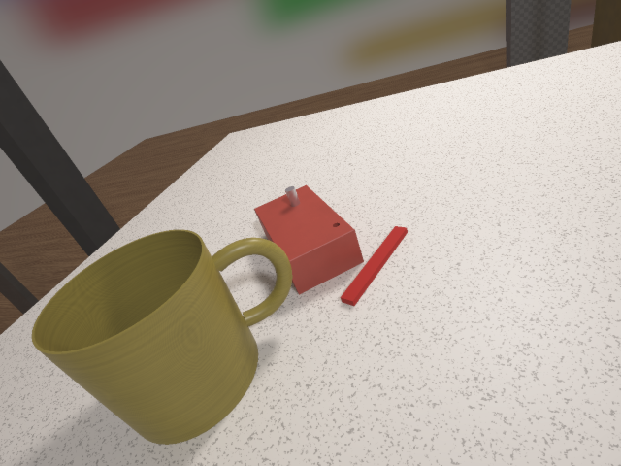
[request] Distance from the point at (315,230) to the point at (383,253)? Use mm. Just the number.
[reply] 52
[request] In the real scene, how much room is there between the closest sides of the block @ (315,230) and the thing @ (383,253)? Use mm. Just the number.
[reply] 6
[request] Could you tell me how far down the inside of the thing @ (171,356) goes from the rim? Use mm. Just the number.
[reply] 75
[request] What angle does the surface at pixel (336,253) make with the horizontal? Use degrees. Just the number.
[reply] 90
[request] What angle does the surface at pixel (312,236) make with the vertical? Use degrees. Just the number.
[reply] 90
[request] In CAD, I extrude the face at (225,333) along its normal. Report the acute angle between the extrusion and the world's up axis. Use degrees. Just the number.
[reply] 88
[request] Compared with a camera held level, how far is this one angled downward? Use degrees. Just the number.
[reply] 32
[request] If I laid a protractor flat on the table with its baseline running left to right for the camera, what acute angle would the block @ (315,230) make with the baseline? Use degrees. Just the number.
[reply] 69
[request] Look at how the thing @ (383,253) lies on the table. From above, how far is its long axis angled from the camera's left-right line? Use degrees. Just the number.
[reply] 53
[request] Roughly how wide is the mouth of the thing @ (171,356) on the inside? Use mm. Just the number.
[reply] 85
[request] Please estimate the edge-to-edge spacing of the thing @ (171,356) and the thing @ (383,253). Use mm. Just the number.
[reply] 35
